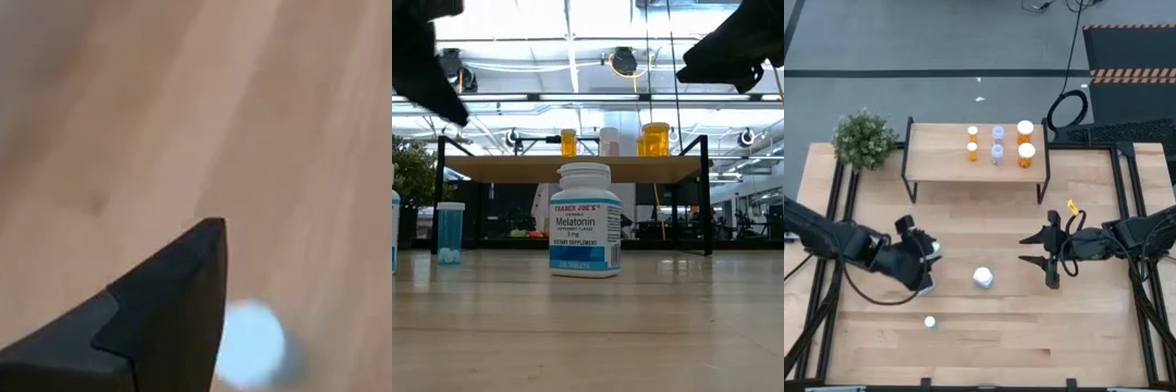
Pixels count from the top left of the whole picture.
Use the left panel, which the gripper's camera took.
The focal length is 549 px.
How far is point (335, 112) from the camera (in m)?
0.28
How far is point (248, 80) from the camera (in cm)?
29.2
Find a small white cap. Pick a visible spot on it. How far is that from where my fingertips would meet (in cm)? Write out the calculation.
Where the fingertips would meet: pixel (331, 245), depth ≈ 11.0 cm
Small white cap: pixel (247, 344), depth ≈ 17.8 cm
Ahead = object depth − fingertip depth = 17.8 − 11.0 = 6.8 cm
Right of the fingertips ≈ -2.1 cm
Down from the fingertips ≈ 4.4 cm
Total distance = √(ahead² + right² + down²) = √(6.8² + (-2.1)² + 4.4²) = 8.4 cm
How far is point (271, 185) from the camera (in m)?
0.26
